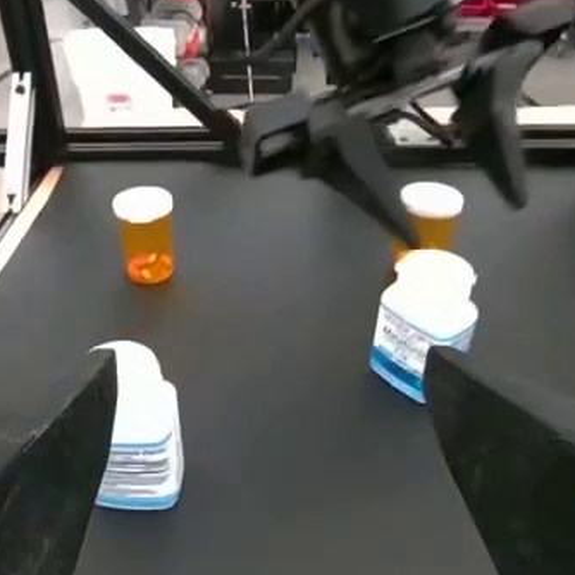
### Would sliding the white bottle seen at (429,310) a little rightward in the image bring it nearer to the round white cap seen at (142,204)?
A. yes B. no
B.

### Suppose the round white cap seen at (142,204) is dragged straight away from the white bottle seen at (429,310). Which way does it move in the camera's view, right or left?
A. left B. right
A.

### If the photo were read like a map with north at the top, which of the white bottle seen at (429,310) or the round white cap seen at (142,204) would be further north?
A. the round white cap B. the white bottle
A.

